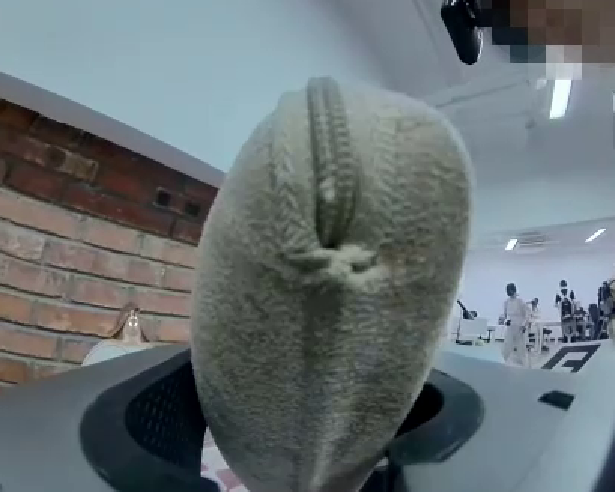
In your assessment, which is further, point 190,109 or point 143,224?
point 143,224

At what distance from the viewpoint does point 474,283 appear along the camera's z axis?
3107 mm

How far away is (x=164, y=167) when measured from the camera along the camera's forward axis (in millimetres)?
450

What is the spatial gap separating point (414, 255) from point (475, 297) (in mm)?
3869

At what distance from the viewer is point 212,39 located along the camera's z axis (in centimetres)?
39.6

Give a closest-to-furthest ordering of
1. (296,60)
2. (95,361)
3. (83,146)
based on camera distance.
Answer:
(95,361)
(83,146)
(296,60)

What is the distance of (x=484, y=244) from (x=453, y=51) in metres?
3.331

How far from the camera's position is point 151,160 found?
0.423 metres

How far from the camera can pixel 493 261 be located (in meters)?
3.380

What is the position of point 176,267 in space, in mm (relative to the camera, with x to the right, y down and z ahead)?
(-298, 52, 470)

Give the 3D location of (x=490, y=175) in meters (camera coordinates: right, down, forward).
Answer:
(2.276, -0.824, 2.355)

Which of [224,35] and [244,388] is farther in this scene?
[224,35]

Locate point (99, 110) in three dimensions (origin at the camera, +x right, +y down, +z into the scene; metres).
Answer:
(-0.329, -0.216, 0.240)

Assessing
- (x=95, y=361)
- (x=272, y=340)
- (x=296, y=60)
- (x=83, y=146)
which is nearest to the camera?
(x=272, y=340)

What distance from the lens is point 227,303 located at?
60mm

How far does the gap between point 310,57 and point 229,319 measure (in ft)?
3.241

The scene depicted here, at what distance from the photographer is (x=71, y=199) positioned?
0.297 meters

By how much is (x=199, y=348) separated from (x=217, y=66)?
59.0cm

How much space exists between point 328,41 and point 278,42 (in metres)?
0.462

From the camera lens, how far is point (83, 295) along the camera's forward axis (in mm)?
312

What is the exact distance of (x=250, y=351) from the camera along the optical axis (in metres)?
0.060

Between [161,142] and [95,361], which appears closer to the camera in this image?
[95,361]

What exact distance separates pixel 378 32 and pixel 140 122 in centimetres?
188.8
